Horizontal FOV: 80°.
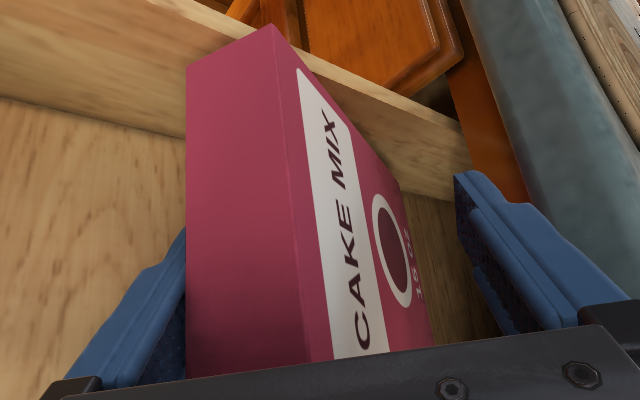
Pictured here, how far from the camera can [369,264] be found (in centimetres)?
16.1

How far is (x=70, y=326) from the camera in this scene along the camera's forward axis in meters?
0.16

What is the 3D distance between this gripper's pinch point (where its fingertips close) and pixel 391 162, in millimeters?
153

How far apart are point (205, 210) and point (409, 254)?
158 millimetres

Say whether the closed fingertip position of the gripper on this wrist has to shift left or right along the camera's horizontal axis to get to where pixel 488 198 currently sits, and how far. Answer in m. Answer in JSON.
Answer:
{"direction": "right", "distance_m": 0.047}

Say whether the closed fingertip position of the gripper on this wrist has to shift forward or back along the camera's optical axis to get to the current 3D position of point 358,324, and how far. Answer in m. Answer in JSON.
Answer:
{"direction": "back", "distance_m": 0.022}

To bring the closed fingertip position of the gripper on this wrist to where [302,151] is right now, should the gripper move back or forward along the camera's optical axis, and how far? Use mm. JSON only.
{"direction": "back", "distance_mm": 26}

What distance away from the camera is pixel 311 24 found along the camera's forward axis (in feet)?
1.21

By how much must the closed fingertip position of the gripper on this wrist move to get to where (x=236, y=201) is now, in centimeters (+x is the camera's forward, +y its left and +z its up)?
(-3.4, 3.1, 1.1)

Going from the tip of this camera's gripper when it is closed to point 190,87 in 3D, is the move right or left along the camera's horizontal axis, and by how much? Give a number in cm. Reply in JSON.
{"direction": "left", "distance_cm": 5.4}

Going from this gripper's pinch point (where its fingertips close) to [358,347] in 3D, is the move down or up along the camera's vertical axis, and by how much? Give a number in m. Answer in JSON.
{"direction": "down", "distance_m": 0.037}

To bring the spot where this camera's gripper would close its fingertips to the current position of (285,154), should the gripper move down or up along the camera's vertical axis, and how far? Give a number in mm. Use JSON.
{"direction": "up", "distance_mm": 25}

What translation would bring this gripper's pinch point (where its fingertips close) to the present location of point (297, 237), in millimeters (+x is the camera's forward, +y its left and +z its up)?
(-46, 11, 1)

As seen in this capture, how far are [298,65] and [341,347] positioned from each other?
0.335 feet

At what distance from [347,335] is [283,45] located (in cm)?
10.2

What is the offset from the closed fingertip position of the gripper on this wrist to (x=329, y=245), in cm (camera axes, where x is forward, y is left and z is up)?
(-2.7, 0.2, -0.4)

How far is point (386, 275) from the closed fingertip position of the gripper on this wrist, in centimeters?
4.6

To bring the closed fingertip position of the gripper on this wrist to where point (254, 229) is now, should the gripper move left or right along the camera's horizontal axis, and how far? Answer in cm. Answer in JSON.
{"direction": "left", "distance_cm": 2.4}

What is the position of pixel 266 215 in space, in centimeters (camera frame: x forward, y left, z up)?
(11.2, 1.6, -0.5)

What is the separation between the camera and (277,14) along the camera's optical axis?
429mm
